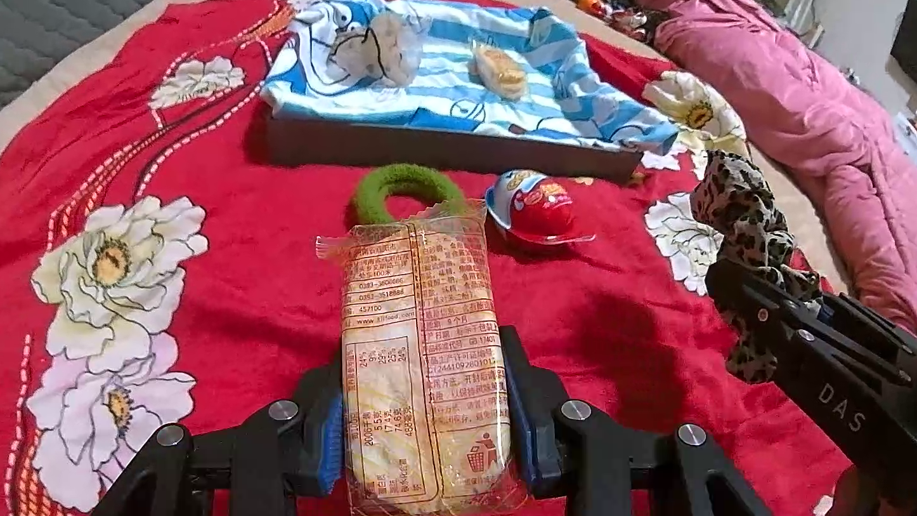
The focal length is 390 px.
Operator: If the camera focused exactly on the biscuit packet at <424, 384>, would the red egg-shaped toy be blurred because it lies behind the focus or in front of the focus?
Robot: Behind the focus.
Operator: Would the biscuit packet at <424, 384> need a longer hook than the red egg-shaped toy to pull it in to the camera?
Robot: No.
